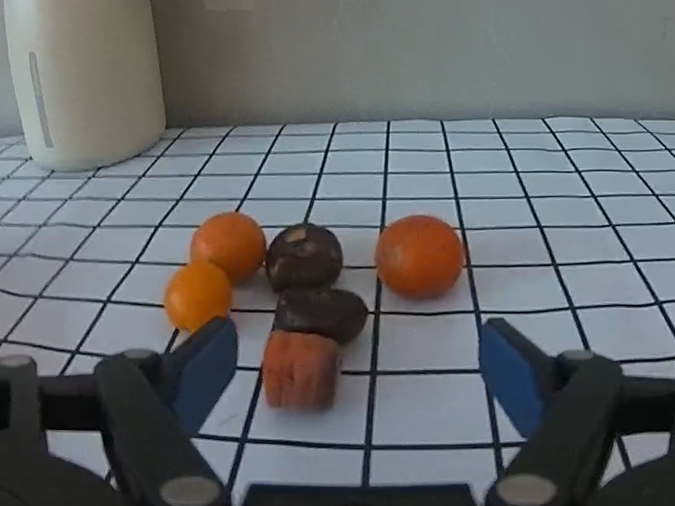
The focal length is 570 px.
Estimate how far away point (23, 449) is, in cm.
5.7
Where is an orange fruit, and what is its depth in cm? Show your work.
Position in the image: (419, 251)
Edges: (375, 256), (463, 256)
Size in the image = 463 - 375 = 88 px
Physical size ≈ 4.2 cm
Distance = focal length · physical size / size in the image = 570 · 4.2 / 88 = 27.2 cm
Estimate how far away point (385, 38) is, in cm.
49.5
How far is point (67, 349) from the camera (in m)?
0.243
